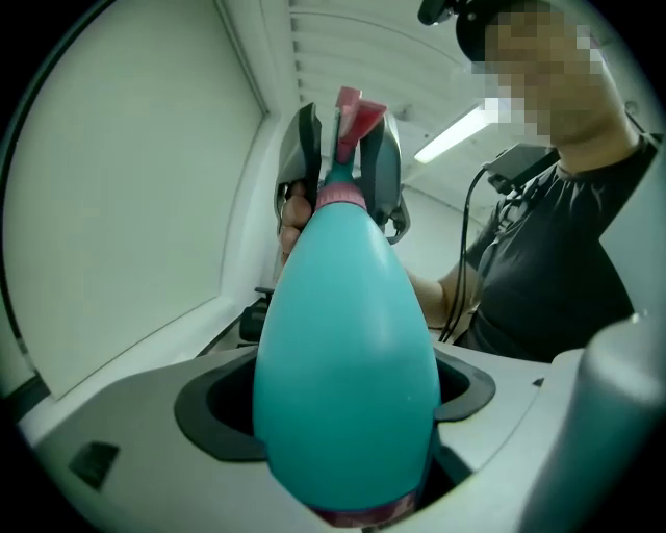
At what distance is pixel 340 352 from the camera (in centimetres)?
6.0

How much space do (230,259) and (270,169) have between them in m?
1.180

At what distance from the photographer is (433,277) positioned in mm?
2975

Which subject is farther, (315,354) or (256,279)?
(256,279)

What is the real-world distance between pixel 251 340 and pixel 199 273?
2.633ft

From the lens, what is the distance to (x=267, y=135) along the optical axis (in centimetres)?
140.0

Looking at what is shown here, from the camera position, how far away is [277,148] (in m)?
1.621

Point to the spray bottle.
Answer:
(343,355)

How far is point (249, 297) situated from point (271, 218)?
3.945ft

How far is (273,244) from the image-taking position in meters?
2.511

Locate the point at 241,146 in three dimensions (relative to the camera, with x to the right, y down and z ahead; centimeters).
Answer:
(-99.4, -124.7, 124.0)

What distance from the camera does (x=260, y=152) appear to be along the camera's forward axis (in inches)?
56.02

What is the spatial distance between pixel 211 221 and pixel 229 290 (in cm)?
81.6

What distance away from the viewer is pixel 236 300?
1.685m

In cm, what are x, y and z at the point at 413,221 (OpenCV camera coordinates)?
(145.3, -87.4, 279.5)

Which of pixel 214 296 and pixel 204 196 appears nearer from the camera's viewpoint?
pixel 204 196

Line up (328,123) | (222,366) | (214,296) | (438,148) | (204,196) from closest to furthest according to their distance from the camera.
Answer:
(222,366), (204,196), (438,148), (214,296), (328,123)

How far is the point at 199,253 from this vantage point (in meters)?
1.139
